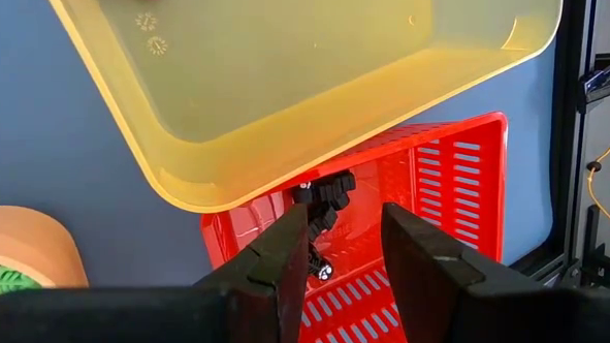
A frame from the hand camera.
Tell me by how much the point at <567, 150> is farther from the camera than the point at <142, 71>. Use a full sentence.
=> Compared with the point at <142, 71>, the point at <567, 150> is farther from the lens by 0.130 m.
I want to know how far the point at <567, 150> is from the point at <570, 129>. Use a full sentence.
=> In the real scene, the point at <567, 150> and the point at <570, 129> are separated by 0.019 m, point to point.
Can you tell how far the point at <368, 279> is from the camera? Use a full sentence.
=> The distance from the camera to the point at <368, 279> is 0.215 m.
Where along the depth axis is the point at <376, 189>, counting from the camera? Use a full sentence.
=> Measured from the camera, the point at <376, 189> is 0.210 m away.
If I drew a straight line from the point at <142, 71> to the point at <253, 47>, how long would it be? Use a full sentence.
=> The distance from the point at <142, 71> to the point at <253, 47> is 0.050 m.
